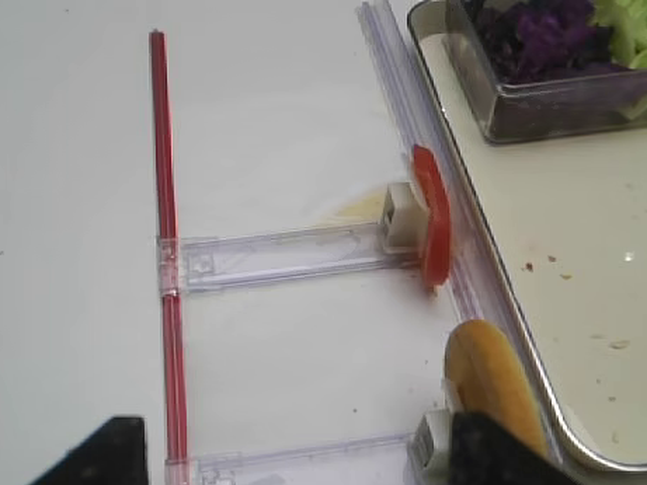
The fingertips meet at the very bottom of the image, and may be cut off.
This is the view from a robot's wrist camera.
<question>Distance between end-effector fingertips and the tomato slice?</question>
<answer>9.9 inches.</answer>
